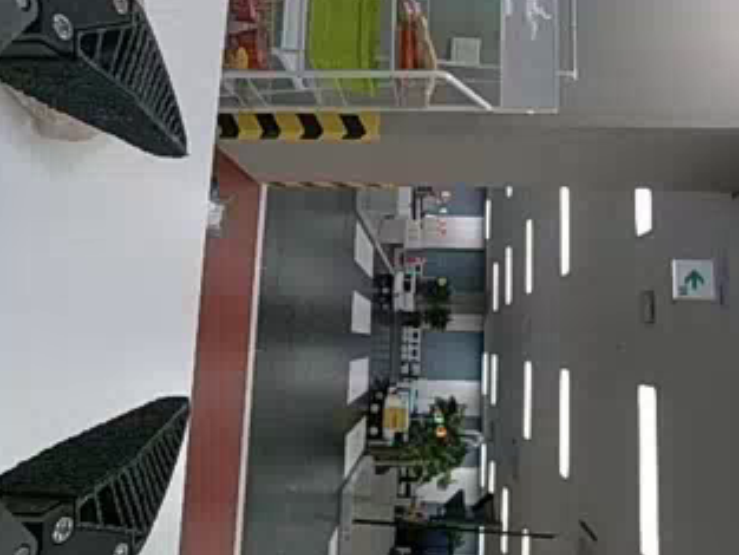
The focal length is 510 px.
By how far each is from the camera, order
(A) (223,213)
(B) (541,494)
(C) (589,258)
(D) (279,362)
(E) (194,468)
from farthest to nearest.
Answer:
(B) (541,494) → (C) (589,258) → (D) (279,362) → (E) (194,468) → (A) (223,213)

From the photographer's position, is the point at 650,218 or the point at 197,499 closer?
the point at 197,499

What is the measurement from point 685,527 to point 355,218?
476.6 cm

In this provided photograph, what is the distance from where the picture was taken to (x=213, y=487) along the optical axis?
2708 millimetres

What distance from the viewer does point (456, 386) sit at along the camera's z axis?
9.599 metres

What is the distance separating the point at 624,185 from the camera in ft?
8.926

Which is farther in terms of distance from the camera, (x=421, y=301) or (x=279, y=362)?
(x=421, y=301)

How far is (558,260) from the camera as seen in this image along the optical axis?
7104 mm

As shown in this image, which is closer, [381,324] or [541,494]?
[541,494]

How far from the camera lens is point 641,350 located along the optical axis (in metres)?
3.987

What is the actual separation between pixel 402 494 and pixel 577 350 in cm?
505.0

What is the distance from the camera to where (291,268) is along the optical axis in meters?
3.915

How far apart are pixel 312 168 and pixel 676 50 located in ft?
5.806

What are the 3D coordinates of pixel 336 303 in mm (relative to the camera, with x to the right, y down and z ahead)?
(-353, 281, 5576)

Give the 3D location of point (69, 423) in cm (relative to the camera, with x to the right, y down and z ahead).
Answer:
(-21.3, 10.4, 37.1)

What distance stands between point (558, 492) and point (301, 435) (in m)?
3.804

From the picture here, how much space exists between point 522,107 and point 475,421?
8.591 meters

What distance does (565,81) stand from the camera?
2111 millimetres

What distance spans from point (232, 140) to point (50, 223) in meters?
2.222

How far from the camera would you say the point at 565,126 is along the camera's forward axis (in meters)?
2.092

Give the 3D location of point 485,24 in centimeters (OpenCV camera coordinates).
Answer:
(50.5, -110.3, 220.2)

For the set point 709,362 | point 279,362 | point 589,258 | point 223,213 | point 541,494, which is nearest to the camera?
point 223,213

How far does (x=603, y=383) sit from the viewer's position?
15.922ft
